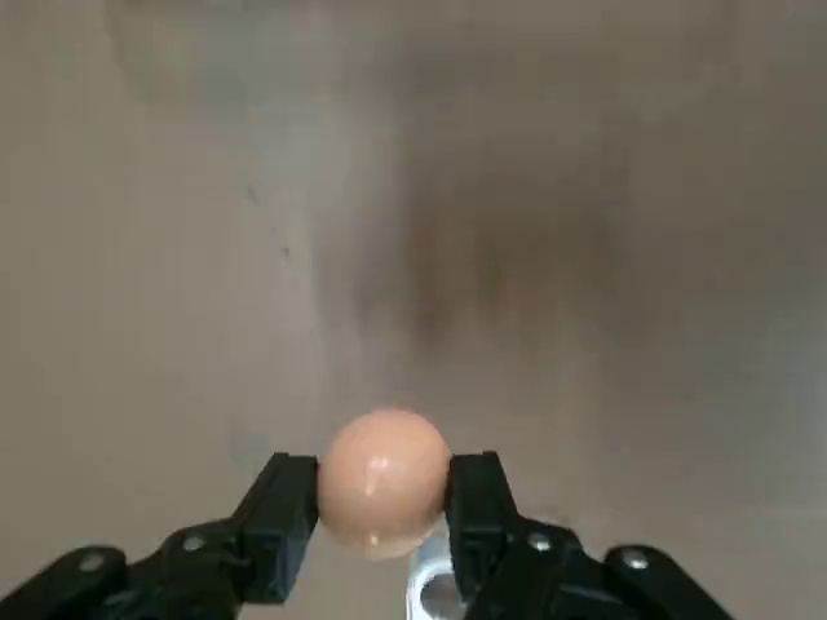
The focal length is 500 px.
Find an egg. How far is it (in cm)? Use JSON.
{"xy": [383, 468], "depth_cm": 12.4}
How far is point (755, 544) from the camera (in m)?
0.316
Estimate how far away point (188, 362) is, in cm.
27.8
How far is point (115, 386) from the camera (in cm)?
28.1
